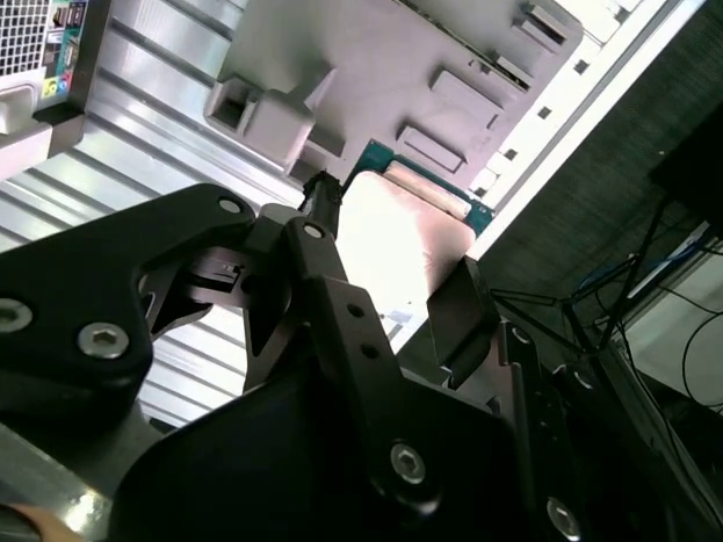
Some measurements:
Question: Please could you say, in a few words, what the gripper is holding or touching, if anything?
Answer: A shiny, flat silver module with a green edge

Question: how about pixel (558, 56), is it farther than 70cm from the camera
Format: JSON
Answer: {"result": false}

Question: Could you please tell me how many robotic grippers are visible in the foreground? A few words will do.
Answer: One gripper

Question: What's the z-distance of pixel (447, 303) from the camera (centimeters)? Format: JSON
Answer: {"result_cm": 15.1}

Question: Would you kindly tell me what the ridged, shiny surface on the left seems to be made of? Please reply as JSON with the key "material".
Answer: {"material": "metal"}

